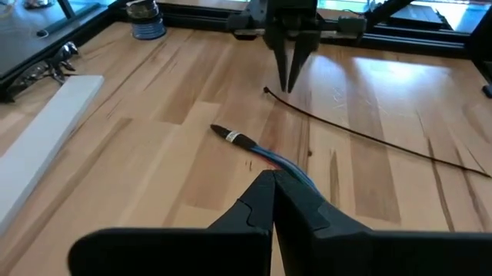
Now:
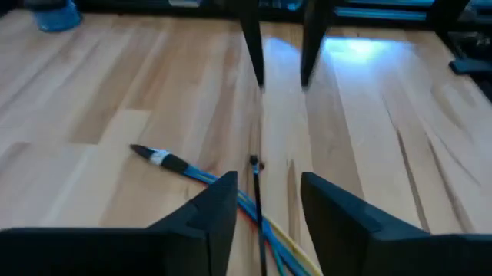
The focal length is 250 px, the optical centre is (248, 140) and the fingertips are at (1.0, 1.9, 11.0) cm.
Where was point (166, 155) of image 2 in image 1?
[237, 134]
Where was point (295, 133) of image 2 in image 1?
[338, 131]
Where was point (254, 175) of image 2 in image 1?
[303, 160]
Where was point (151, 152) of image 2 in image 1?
[227, 131]
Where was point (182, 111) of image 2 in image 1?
[246, 106]
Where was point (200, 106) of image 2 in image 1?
[260, 103]
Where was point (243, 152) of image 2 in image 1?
[295, 141]
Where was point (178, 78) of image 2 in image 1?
[242, 81]
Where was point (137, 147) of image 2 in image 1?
[216, 127]
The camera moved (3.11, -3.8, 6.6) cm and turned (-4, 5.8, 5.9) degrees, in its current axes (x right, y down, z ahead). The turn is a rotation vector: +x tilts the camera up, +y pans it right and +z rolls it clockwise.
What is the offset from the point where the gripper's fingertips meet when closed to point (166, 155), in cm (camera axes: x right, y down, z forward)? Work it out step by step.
In image 1: (237, 134)
Lens distortion: small
Corrected for the turn = (237, 134) rotated by (4, -5.8, -5.9) degrees = (210, 119)
Shift in x = 210 - 166 = 44 px
Pixels from centre = 210 - 248 = -38 px
Depth = (focal length * move right - pixels from centre * move ahead) / shift = (250 * 3.11 - (-38) * 6.6) / 44 = (777.5 - (-250.8)) / 44 = 1028.3 / 44 = 23.4 cm
Right of the camera = (x - centre x) * depth / focal length = (166 - 248) * 23.4 / 250 = -7.7 cm
Down from the camera = (y - centre y) * depth / focal length = (155 - 140) * 23.4 / 250 = 1.4 cm
From the fingertips = (right, down, depth) - fingertips = (-7.7, 1.4, 23.4) - (1.0, 1.9, 11.0) = (-8.7, -0.5, 12.4) cm
Would closing now pinch that exact spot? no
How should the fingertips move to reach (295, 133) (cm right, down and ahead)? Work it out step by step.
In image 1: (338, 131)
Lens distortion: small
Corrected for the turn = (338, 131) rotated by (4, -5.8, -5.9) degrees = (309, 106)
Shift in y = 106 - 133 = -27 px
Pixels from centre = 106 - 140 = -34 px
Depth = (focal length * move down - pixels from centre * move ahead) / shift = (250 * (-3.8) - (-34) * 6.6) / (-27) = (-950 - (-224.4)) / (-27) = -725.6 / (-27) = 26.9 cm
Right of the camera ≈ 5.1 cm
Down from the camera ≈ -0.9 cm
From the fingertips = (right, down, depth) - fingertips = (5.1, -0.9, 26.9) - (1.0, 1.9, 11.0) = (4.1, -2.8, 15.9) cm
Would closing now pinch that exact spot? no
